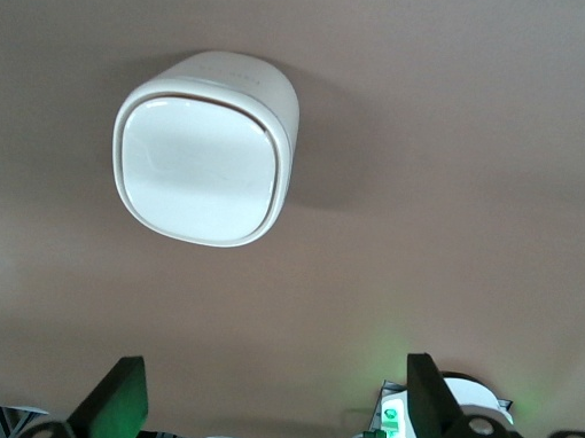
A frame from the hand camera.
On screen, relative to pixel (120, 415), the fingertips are higher.
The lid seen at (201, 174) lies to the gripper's left.
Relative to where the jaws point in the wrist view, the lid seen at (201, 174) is 4.9 centimeters up.
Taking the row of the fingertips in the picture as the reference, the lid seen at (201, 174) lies above it.
